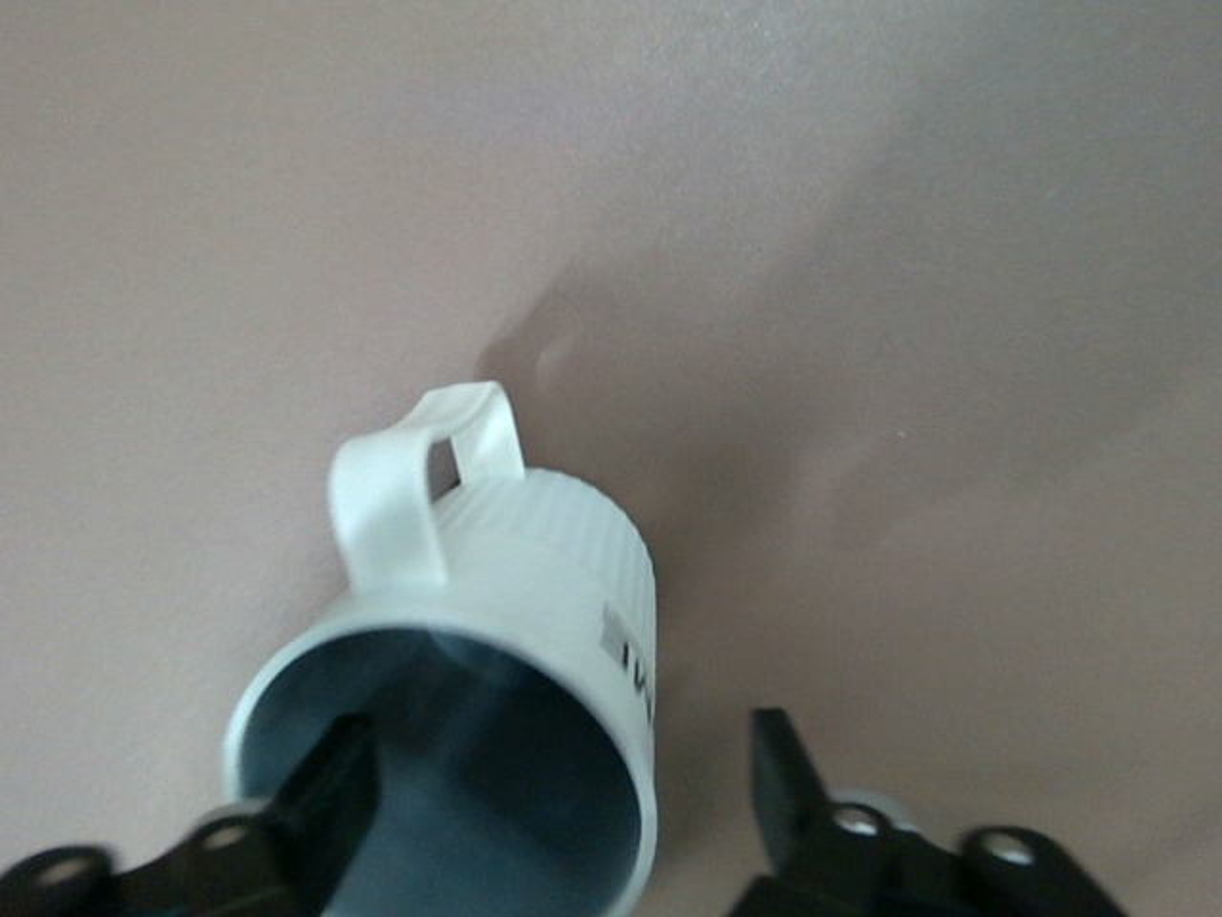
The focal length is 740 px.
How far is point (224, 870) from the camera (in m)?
0.099
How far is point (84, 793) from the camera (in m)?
0.256
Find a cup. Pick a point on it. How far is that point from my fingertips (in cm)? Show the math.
Where the fingertips would meet: pixel (567, 730), depth: about 16.4 cm
Cup: pixel (489, 629), depth: about 12.5 cm
Ahead = object depth - fingertip depth = 12.5 - 16.4 = -3.9 cm
Right of the fingertips: about -1.0 cm
Down from the fingertips: about -3.1 cm
Straight-line distance = sqrt(ahead^2 + right^2 + down^2) = sqrt((-3.9)^2 + (-1.0)^2 + (-3.1)^2) = 5.1 cm
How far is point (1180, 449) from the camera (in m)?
0.192
